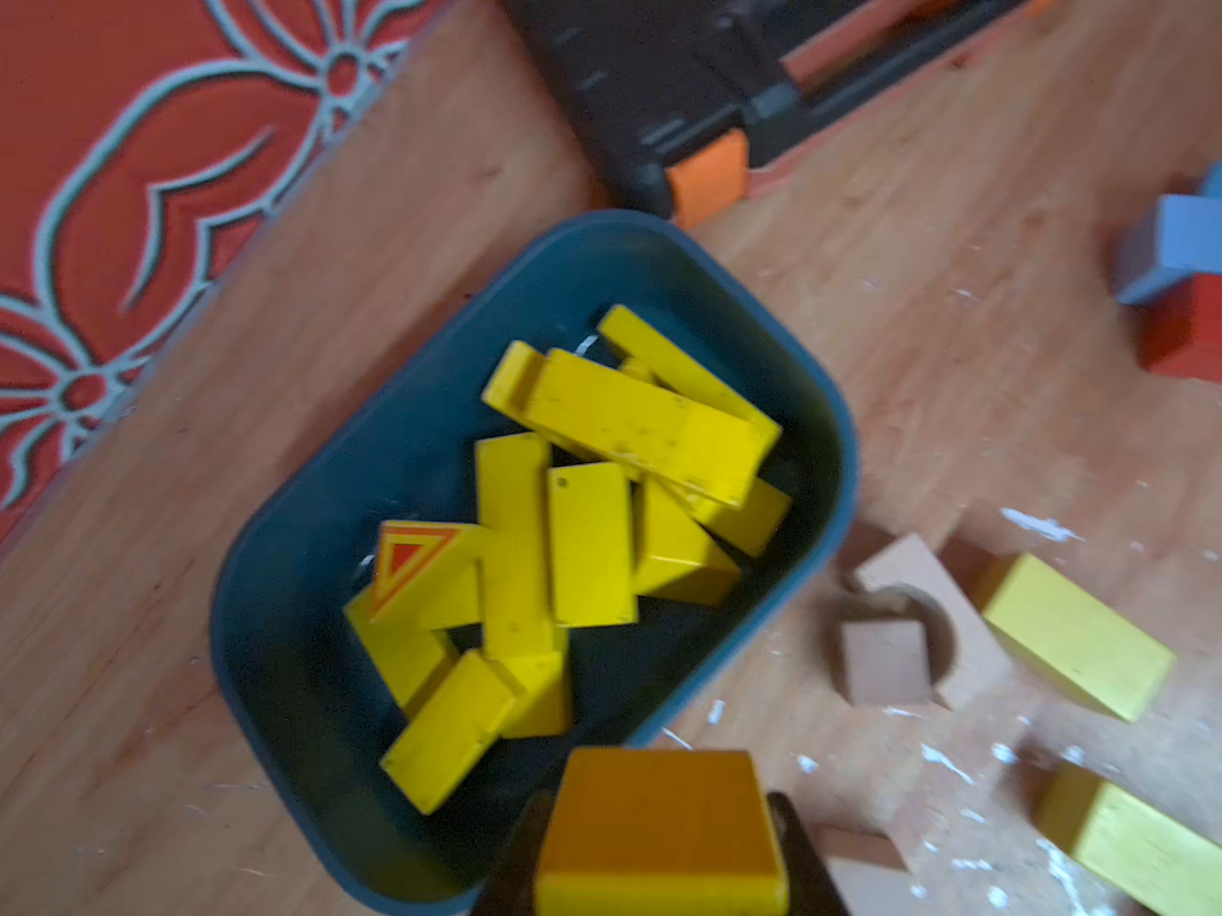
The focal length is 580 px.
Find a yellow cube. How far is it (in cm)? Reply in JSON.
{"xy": [658, 869], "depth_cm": 7.0}
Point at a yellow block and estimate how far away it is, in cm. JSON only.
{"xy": [1183, 876], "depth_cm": 19.6}
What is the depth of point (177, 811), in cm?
28.5
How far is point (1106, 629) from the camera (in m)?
0.211
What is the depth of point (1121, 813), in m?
0.201
